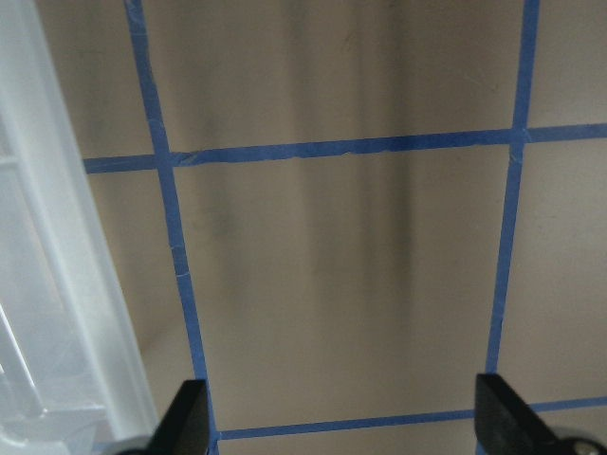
The camera depth at the point at (348,97) is eleven inches.
Relative to the camera, the point at (580,110) sits at a depth of twelve inches.
The distance separating the point at (244,187) and the point at (580,110) is roughly nine inches.
The depth of the point at (194,427) is five inches.
